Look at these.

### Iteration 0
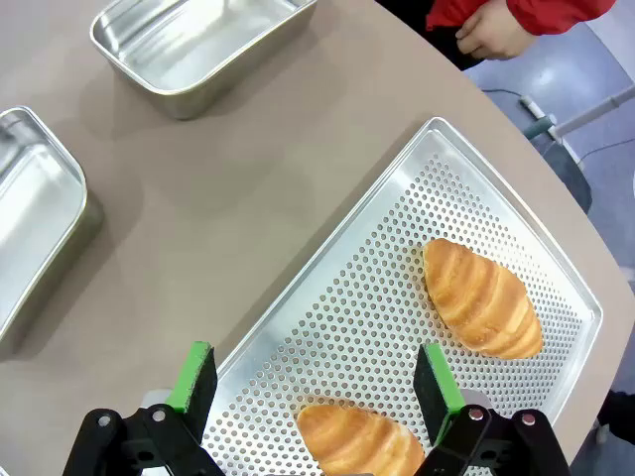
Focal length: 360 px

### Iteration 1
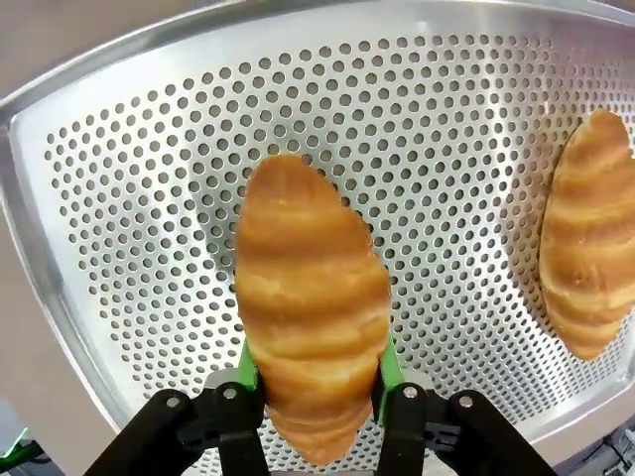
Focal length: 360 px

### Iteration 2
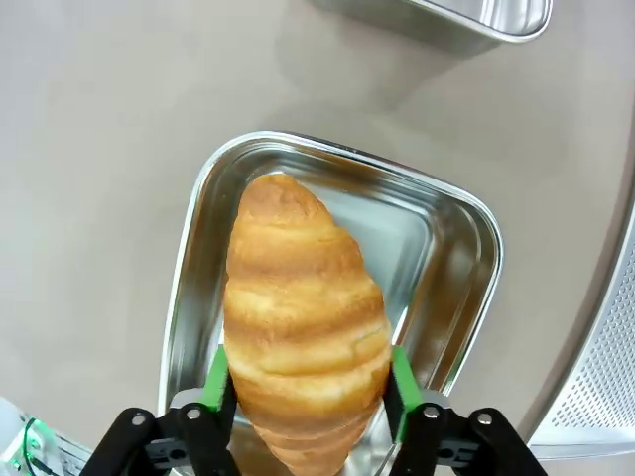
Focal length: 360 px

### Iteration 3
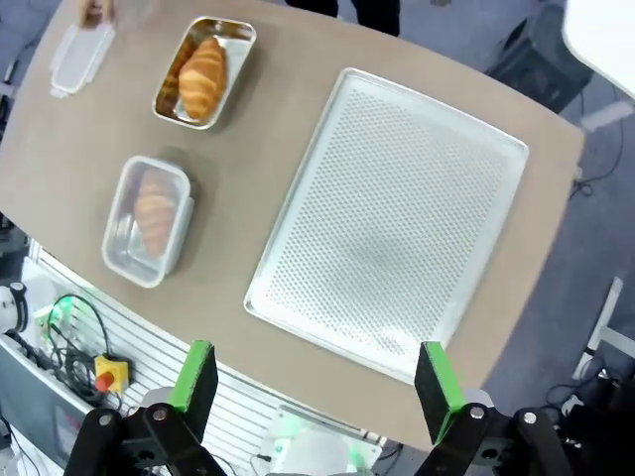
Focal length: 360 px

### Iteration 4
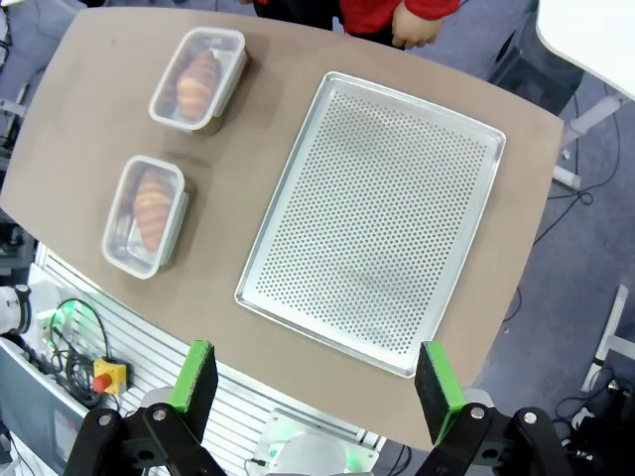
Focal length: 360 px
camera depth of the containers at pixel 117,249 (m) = 0.576
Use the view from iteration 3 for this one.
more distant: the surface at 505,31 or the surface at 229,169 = surface at 505,31
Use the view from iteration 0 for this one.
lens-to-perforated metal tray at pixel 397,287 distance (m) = 0.280
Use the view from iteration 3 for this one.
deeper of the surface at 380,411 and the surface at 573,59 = surface at 573,59
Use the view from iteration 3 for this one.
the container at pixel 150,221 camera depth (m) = 0.535
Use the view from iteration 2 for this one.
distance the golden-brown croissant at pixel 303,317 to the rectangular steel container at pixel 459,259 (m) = 0.092
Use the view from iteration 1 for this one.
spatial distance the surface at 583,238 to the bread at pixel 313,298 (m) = 0.129
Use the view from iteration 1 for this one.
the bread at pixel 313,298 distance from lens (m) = 0.110
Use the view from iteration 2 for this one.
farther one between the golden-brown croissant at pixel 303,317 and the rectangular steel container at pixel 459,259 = rectangular steel container
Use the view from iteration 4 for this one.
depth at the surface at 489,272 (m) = 0.504
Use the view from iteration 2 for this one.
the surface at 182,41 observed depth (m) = 0.165
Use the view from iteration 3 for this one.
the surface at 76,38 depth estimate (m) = 0.581
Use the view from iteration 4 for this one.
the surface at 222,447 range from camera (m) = 0.719
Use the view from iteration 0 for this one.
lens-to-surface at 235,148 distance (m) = 0.270
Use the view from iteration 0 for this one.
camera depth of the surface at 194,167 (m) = 0.261
